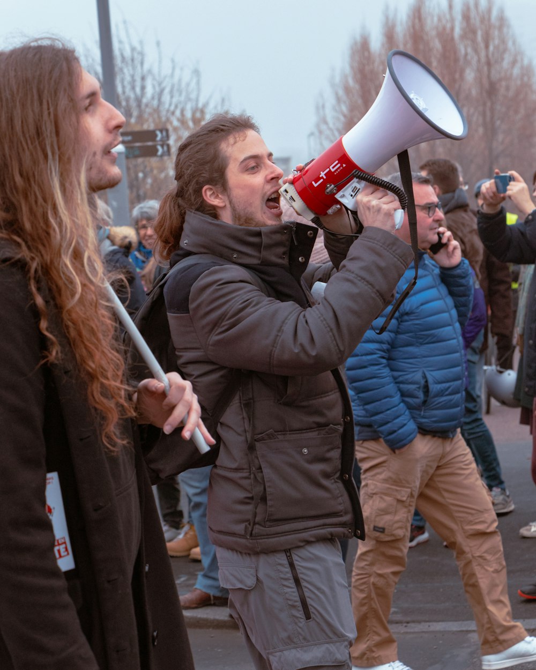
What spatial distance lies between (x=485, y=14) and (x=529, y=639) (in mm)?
25661

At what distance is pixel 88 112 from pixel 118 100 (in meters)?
18.2

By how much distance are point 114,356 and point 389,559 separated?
7.47ft

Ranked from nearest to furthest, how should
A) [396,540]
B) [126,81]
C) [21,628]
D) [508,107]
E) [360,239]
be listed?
[21,628] < [360,239] < [396,540] < [126,81] < [508,107]

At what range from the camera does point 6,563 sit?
4.73 feet

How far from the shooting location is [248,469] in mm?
2424

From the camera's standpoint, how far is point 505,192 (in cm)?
442

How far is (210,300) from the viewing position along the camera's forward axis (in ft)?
7.81

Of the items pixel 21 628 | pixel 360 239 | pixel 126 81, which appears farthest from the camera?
pixel 126 81

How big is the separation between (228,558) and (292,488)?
0.96 ft

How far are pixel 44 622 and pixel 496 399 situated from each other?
583cm

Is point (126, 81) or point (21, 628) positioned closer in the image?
point (21, 628)

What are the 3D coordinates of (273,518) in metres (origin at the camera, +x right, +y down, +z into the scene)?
(0.02, 0.49, 2.40)

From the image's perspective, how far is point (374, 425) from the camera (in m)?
3.65

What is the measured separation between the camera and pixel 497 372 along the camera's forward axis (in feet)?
22.5

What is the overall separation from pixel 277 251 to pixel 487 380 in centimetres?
475

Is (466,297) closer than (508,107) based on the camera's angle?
Yes

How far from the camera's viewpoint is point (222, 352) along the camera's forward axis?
2379mm

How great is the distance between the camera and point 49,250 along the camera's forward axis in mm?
1596

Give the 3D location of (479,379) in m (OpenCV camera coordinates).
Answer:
(1.54, 0.32, 6.44)

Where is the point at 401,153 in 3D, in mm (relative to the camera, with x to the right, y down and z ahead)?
(400, -544, 2654)

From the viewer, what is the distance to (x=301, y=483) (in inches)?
95.2

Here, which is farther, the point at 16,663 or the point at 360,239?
the point at 360,239
